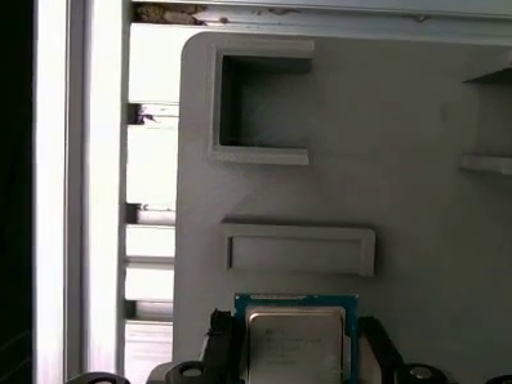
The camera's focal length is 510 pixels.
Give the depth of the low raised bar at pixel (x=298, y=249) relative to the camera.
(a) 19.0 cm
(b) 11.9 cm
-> a
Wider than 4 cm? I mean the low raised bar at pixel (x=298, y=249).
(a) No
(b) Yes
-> a
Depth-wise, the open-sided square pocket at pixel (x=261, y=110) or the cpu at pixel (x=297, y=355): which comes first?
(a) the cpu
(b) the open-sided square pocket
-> a
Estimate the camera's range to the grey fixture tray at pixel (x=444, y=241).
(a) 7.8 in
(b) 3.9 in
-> a
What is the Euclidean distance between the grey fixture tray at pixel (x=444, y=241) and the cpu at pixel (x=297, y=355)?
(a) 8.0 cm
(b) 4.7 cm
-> a
